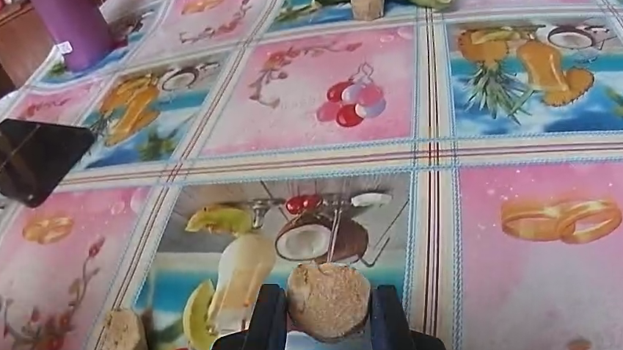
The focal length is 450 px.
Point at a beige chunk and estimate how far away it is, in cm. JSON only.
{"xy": [328, 296], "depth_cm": 12.1}
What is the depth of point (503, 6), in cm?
30.4
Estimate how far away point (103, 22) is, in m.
0.43
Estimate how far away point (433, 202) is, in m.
0.19
